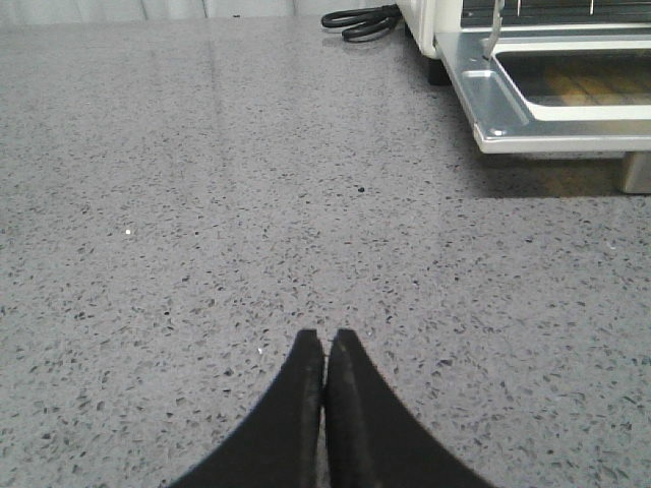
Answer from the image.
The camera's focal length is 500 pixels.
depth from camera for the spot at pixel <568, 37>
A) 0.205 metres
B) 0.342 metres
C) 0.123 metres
B) 0.342 metres
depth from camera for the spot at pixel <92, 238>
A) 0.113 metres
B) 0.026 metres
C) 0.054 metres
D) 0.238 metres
D) 0.238 metres
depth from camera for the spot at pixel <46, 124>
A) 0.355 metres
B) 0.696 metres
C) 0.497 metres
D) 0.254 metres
A) 0.355 metres
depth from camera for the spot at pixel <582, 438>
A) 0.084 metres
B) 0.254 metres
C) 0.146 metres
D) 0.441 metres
C) 0.146 metres
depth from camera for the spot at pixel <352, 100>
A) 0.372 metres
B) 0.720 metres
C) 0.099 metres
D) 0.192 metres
A) 0.372 metres
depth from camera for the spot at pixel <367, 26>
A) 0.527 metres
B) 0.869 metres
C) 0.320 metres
A) 0.527 metres
